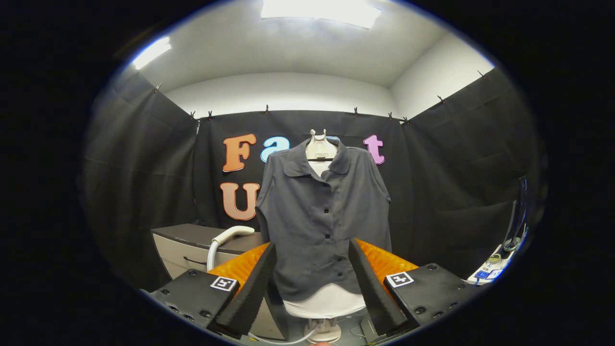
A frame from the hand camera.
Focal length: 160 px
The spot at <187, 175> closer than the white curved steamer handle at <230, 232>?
No.

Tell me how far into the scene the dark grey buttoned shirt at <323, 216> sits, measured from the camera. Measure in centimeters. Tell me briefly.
The range from the camera to the dark grey buttoned shirt at <323, 216> is 51.2 cm.

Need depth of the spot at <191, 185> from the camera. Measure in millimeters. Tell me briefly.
The spot at <191, 185> appears at a camera distance of 1068 mm.

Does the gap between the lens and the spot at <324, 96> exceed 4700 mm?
No.

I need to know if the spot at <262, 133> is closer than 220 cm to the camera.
Yes.

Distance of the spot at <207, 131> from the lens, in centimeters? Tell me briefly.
The distance from the camera to the spot at <207, 131> is 119.8 cm.

